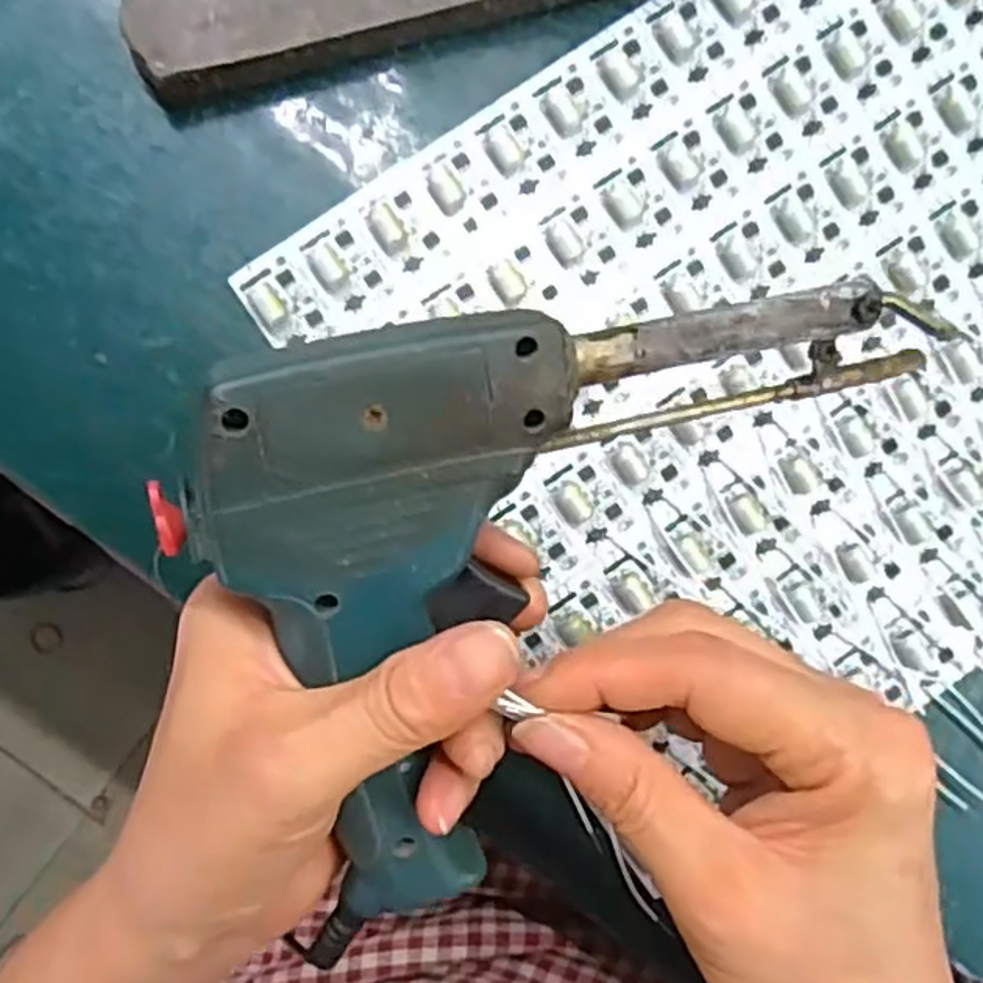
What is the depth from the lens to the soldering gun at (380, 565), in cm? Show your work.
Edge pixels: (154, 535), (956, 331)
Physical span across the view: about 20.0 cm
Span in pixels = sqrt((956 - 154)^2 + (535 - 331)^2) = 828 px
Focal length: about 940 px
Depth = focal length * physical span / span in pixels = 940 * 20.0 / 828 = 22.7 cm
